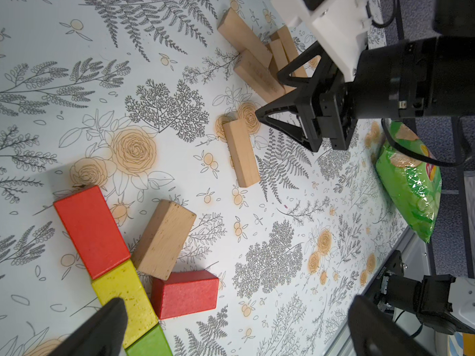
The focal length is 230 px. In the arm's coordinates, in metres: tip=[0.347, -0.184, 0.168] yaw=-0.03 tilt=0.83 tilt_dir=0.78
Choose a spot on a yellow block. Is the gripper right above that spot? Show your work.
Yellow block: pixel (118, 283)
Going straight down, the gripper lands at: (148, 254)
Error right in the picture ≈ -0.022 m
Error up in the picture ≈ -0.017 m
Picture right, in the arm's axes = (cos(yaw), sin(yaw)) = (cos(-0.03), sin(-0.03)) = (1.000, -0.030)
Picture up, in the arm's axes = (-sin(yaw), cos(yaw)) = (0.030, 1.000)
Move = error right × picture right + error up × picture up = -0.022 × (1.000, -0.030) + (-0.017) × (0.030, 1.000) = (-0.023, -0.016) m
New position = tip + move = (0.347, -0.184) + (-0.023, -0.016) = (0.324, -0.200) m
Distance to move = √((-0.023)² + (-0.016)²) = 0.028 m
Lined up (within 0.02 m)? 0.028 ≥ 0.02, so no
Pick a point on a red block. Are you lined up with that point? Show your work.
Red block: pixel (84, 213)
Going straight down, the gripper lands at: (148, 254)
Error right in the picture ≈ -0.046 m
Error up in the picture ≈ 0.034 m
Picture right, in the arm's axes = (cos(yaw), sin(yaw)) = (cos(-0.03), sin(-0.03)) = (1.000, -0.030)
Picture up, in the arm's axes = (-sin(yaw), cos(yaw)) = (0.030, 1.000)
Move = error right × picture right + error up × picture up = -0.046 × (1.000, -0.030) + 0.034 × (0.030, 1.000) = (-0.045, 0.035) m
New position = tip + move = (0.347, -0.184) + (-0.045, 0.035) = (0.302, -0.149) m
Distance to move = √((-0.045)² + 0.035²) = 0.057 m
Lined up (within 0.02 m)? 0.057 ≥ 0.02, so no
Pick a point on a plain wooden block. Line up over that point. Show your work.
Plain wooden block: pixel (166, 233)
Going straight down, the gripper lands at: (148, 254)
Error right in the picture ≈ 0.015 m
Error up in the picture ≈ 0.015 m
Picture right, in the arm's axes = (cos(yaw), sin(yaw)) = (cos(-0.03), sin(-0.03)) = (1.000, -0.030)
Picture up, in the arm's axes = (-sin(yaw), cos(yaw)) = (0.030, 1.000)
Move = error right × picture right + error up × picture up = 0.015 × (1.000, -0.030) + 0.015 × (0.030, 1.000) = (0.015, 0.015) m
New position = tip + move = (0.347, -0.184) + (0.015, 0.015) = (0.362, -0.169) m
Distance to move = √(0.015² + 0.015²) = 0.021 m
Lined up before moving (within 0.02 m)? 0.021 ≥ 0.02, so no
